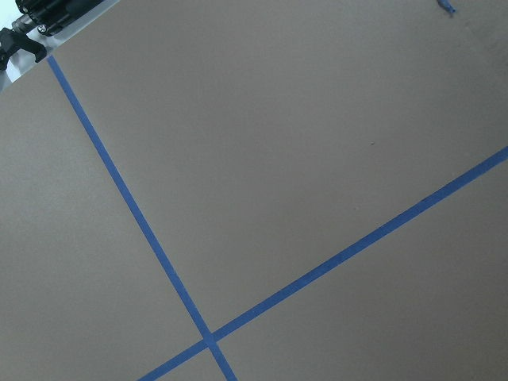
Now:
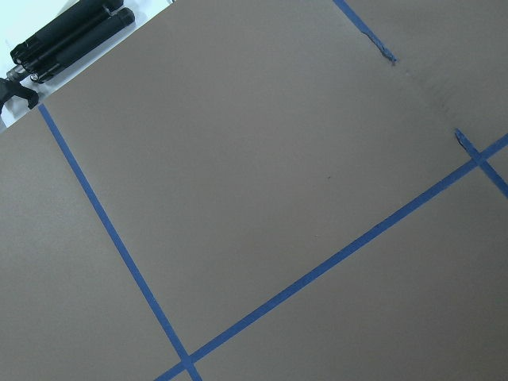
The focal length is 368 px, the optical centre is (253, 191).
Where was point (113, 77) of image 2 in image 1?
[130, 26]
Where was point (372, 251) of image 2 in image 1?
[419, 227]
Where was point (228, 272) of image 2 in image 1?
[256, 245]
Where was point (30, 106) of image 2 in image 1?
[37, 60]
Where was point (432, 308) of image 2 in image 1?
[483, 291]
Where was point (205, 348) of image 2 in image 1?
[230, 325]
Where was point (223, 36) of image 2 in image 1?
out of view
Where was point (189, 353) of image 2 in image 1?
[211, 331]
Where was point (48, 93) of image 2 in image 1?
[56, 46]
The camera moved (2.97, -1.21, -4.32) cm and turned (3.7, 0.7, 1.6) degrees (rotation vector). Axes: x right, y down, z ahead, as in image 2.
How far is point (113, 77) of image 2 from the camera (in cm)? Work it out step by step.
Match in image 1: (130, 26)
Lens distortion: small
With the camera's turn undone = (130, 26) rotated by (-3.7, -0.7, -1.6) degrees = (124, 57)
Shift in y = 57 - 77 = -20 px
Pixels from centre = 57 - 191 = -134 px
Depth = (focal length × move down - pixels from centre × move ahead) / shift = (368 × (-1.21) - (-134) × (-4.32)) / (-20) = (-445.28 - 578.88) / (-20) = -1024.16 / (-20) = 51.2 cm
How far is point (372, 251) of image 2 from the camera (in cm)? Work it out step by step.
Match in image 1: (419, 227)
Lens distortion: small
With the camera's turn undone = (419, 227) rotated by (-3.7, -0.7, -1.6) degrees = (416, 246)
Shift in x = 416 - 372 = 44 px
Pixels from centre = 416 - 253 = 163 px
Depth = (focal length × move right - pixels from centre × move ahead) / shift = (368 × 2.97 - 163 × (-4.32)) / 44 = (1092.96 - (-704.16)) / 44 = 1797.12 / 44 = 40.8 cm
